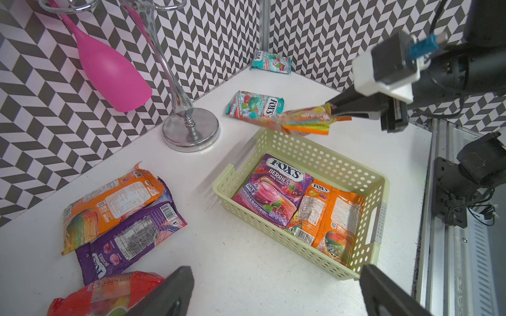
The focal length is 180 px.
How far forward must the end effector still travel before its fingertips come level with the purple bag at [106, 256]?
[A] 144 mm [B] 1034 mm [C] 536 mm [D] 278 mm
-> [A]
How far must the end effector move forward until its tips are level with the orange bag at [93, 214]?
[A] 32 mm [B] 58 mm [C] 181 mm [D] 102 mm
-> [C]
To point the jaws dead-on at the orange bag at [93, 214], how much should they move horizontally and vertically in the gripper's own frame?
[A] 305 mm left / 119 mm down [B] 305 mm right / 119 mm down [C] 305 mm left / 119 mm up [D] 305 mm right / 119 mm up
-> [A]
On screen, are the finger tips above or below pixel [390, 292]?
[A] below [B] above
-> [B]
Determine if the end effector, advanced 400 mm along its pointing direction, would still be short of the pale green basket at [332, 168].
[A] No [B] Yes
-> [A]
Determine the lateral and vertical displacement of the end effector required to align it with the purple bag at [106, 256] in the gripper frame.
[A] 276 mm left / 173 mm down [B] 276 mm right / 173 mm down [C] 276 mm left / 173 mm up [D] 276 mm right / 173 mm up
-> [A]
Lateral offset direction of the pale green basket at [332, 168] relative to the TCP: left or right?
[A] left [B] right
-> [B]
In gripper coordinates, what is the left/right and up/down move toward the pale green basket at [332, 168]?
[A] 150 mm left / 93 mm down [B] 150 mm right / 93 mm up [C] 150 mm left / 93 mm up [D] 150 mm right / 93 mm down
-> [D]
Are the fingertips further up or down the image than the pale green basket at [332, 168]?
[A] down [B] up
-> [A]
